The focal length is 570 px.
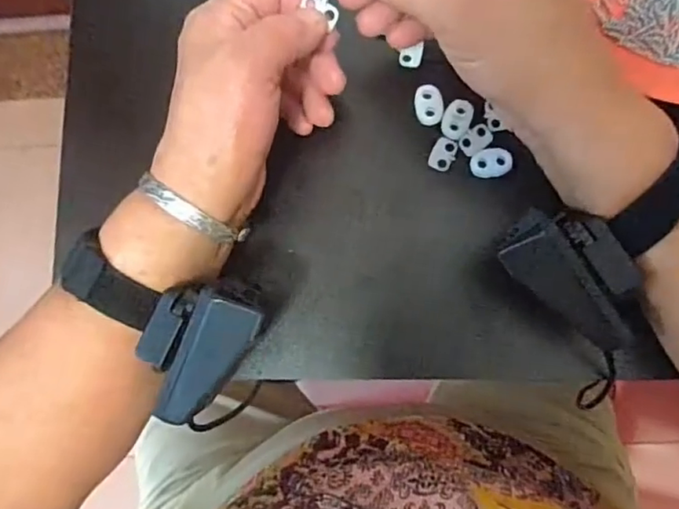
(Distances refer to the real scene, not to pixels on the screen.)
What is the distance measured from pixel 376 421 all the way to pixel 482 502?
5.59 inches

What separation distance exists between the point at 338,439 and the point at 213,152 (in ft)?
0.771

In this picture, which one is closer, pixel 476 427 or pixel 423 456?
pixel 423 456

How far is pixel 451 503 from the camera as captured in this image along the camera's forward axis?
0.274 metres

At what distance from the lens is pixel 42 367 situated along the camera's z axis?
0.852ft

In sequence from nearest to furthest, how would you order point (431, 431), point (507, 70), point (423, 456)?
point (507, 70) < point (423, 456) < point (431, 431)

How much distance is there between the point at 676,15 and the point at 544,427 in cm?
33.3

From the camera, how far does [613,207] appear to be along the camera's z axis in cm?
23.5

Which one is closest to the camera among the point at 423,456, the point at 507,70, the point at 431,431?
the point at 507,70

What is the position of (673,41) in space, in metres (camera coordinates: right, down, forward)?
(0.183, -0.117, 0.304)

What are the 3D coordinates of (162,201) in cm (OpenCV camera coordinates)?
(-7.6, -2.3, 24.8)

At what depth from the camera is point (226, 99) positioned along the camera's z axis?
231 millimetres

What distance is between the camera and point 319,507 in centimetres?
31.0

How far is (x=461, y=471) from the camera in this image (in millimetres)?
330

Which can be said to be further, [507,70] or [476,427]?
[476,427]

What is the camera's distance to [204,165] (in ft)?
0.799

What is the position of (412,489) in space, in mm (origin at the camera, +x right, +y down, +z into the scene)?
(39, 123, 295)

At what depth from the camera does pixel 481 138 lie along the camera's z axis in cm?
31.2

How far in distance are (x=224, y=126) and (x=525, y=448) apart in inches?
11.95

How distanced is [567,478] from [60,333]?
33.7 centimetres

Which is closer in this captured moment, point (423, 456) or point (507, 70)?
point (507, 70)

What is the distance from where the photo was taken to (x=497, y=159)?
0.308 m

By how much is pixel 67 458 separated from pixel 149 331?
0.079 metres
